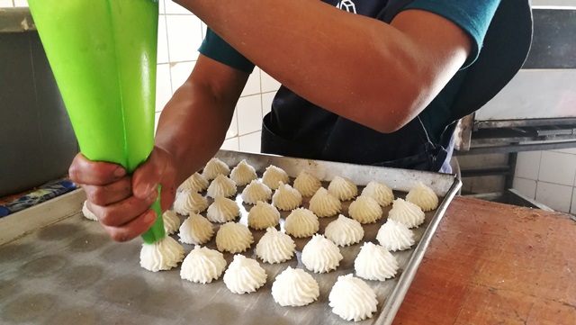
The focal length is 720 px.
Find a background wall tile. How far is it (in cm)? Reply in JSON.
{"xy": [163, 41], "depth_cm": 225.3}
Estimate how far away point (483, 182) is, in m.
3.003
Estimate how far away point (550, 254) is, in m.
1.349
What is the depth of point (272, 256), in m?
1.365
